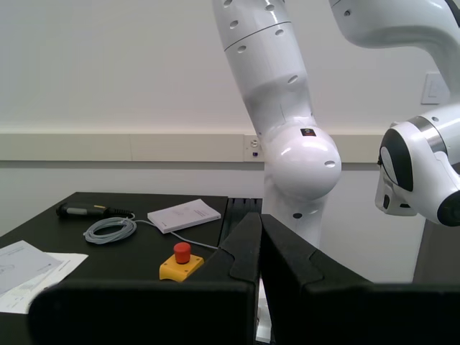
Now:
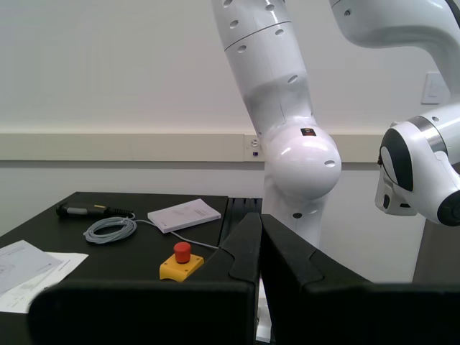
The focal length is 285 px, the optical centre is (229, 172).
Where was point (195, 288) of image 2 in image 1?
on the gripper
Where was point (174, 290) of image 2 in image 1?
on the gripper
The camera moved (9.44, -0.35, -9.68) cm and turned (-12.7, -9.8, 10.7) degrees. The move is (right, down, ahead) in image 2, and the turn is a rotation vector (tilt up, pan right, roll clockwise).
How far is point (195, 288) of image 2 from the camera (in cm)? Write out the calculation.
Match in image 1: it moves with the camera, so can't triangulate
Depth ≈ 3.7 cm
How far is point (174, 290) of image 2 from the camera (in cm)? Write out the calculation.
Match in image 1: it moves with the camera, so can't triangulate
Depth ≈ 3.6 cm
